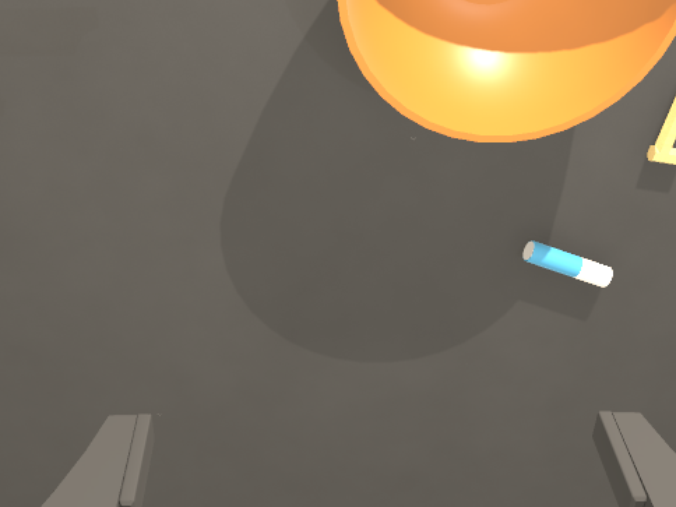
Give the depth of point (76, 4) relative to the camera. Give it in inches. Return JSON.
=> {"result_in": 14.1}
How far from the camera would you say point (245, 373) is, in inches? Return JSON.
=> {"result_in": 18.6}
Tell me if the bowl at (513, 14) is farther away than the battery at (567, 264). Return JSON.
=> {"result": false}
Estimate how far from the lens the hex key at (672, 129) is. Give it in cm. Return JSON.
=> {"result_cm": 39.5}
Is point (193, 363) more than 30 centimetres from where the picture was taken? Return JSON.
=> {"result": true}
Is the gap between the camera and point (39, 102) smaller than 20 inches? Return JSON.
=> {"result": true}
